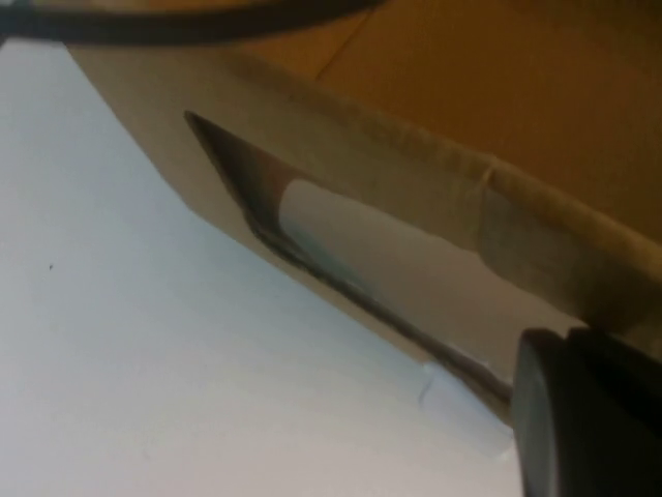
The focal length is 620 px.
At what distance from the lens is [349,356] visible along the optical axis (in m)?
0.392

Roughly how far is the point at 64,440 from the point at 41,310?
9.9 centimetres

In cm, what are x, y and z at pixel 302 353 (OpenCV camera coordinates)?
(-1.3, 6.3, 39.7)

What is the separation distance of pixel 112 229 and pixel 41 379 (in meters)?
0.117

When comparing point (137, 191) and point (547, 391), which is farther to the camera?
point (137, 191)

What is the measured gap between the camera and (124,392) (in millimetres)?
404

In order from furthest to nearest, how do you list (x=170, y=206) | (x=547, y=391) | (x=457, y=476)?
1. (x=170, y=206)
2. (x=457, y=476)
3. (x=547, y=391)

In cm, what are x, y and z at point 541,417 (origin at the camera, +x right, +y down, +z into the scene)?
(3.5, 2.6, 10.0)

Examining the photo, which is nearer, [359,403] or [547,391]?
[547,391]

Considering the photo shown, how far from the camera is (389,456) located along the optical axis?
1.180ft

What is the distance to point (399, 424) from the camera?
1.205 ft

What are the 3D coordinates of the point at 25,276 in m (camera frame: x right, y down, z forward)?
(-0.217, 0.016, 0.460)

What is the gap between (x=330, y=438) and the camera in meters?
0.370

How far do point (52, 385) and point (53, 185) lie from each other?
0.167 m

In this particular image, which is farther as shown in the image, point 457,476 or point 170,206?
point 170,206

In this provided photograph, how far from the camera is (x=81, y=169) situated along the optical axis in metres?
0.501

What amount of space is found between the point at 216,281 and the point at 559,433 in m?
0.367

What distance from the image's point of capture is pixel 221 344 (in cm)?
40.9

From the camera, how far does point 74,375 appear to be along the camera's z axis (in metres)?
0.415

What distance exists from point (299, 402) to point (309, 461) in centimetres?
3.5

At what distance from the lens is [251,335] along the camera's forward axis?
409mm

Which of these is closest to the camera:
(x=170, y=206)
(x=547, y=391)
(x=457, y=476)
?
(x=547, y=391)

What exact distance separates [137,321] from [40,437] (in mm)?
92
